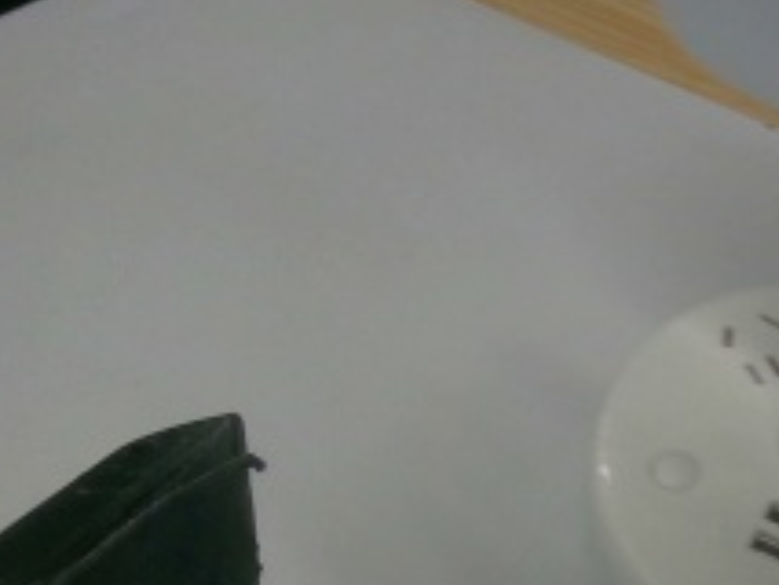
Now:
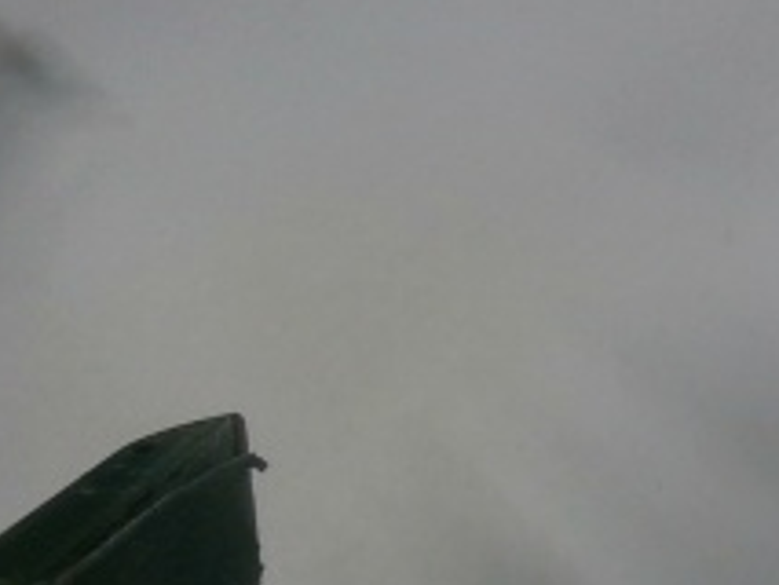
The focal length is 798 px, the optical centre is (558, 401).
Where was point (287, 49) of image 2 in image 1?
[19, 360]
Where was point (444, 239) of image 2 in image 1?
out of view
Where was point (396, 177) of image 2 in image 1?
hidden
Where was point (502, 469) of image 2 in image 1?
out of view
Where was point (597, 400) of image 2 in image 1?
out of view
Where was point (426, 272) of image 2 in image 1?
out of view
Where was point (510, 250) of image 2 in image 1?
out of view
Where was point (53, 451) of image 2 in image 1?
out of view
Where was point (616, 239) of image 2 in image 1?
out of view
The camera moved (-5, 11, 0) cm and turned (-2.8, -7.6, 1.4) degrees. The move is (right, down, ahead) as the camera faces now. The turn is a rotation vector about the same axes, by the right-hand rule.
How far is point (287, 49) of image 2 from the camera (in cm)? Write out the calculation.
Same point in image 1: (19, 360)
Lens distortion: small
Without the rotation = (19, 360) rotated by (2.8, 7.6, -1.4) degrees = (159, 336)
Parallax in y = 336 - 49 = 287 px
Pixels from centre = 336 - 401 = -65 px
Depth = (focal length * move down - pixels from centre * move ahead) / parallax = (798 * 11 - (-65) * 0) / 287 = (8778 - 0) / 287 = 8778 / 287 = 30.6 cm
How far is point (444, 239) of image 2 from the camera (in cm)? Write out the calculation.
Same point in image 1: out of view, so can't triangulate
Depth ≈ 22.3 cm
